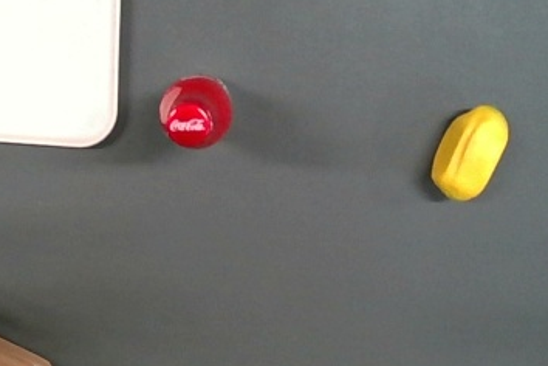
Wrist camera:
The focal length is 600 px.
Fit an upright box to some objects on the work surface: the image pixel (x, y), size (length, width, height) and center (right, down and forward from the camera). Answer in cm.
red coca-cola bottle: [195, 112], [4.6, 3.9, 18.2], [-5.6, -5.8, 43.8] cm
yellow oblong object: [468, 154], [7.7, 4.1, 4.8], [16.0, -2.8, 53.6] cm

